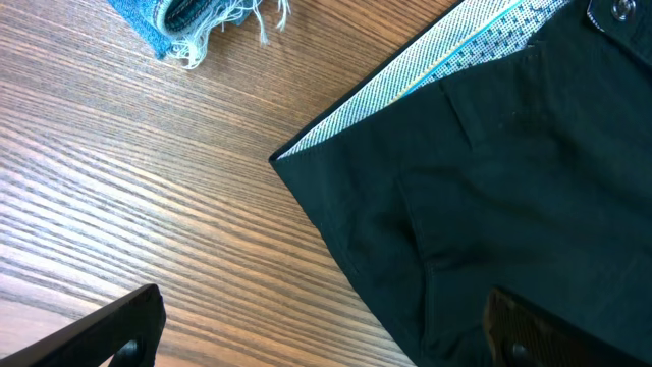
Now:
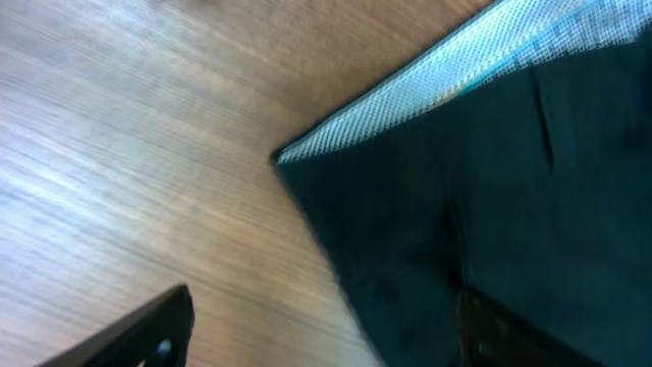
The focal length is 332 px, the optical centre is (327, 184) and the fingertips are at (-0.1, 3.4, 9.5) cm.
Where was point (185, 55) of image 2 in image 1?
[212, 104]
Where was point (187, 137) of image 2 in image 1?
[218, 156]
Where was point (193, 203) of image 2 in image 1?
[225, 200]
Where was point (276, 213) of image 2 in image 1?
[281, 202]
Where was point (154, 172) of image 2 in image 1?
[198, 182]
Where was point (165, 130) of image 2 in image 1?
[203, 153]
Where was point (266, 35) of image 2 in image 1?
[261, 84]
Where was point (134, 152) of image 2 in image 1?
[185, 169]
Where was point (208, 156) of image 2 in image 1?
[232, 167]
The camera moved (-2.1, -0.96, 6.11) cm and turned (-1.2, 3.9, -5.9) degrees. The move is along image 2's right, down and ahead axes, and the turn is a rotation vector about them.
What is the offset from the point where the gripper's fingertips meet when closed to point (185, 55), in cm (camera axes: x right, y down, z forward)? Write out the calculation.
Same point in image 1: (212, 104)
Lens distortion: small
Corrected for the turn = (212, 104) rotated by (1.2, -3.9, 5.9) degrees = (195, 81)
Parallax in y = 81 − 55 = 26 px
Pixels from centre = 81 − 184 = -103 px
Depth = (focal length × move down − pixels from centre × move ahead) ÷ parallax = (332 × (-0.96) − (-103) × 6.11) ÷ 26 = (-318.72 − (-629.33)) ÷ 26 = 310.61 ÷ 26 = 11.9 cm
Right of the camera = (x − centre x) × depth ÷ focal length = (185 − 327) × 11.9 ÷ 332 = -5.1 cm
Down from the camera = (y − centre y) × depth ÷ focal length = (55 − 184) × 11.9 ÷ 332 = -4.6 cm
From the fingertips = (right, down, depth) − fingertips = (-5.1, -4.6, 11.9) − (-0.1, 3.4, 9.5) = (-5.0, -8.0, 2.4) cm
Would closing now pinch that exact spot? no
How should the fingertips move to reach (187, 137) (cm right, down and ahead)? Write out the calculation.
Same point in image 1: (218, 156)
Lens distortion: small
Corrected for the turn = (218, 156) rotated by (1.2, -3.9, 5.9) degrees = (196, 136)
Parallax in x = 196 − 187 = 9 px, too small to triangulate
Depth ≈ 12.6 cm
Right of the camera = (x − centre x) × depth ÷ focal length = (187 − 327) × 12.6 ÷ 332 = -5.3 cm
Down from the camera = (y − centre y) × depth ÷ focal length = (137 − 184) × 12.6 ÷ 332 = -1.8 cm
From the fingertips = (right, down, depth) − fingertips = (-5.3, -1.8, 12.6) − (-0.1, 3.4, 9.5) = (-5.2, -5.2, 3.1) cm
Would closing now pinch that exact spot? no
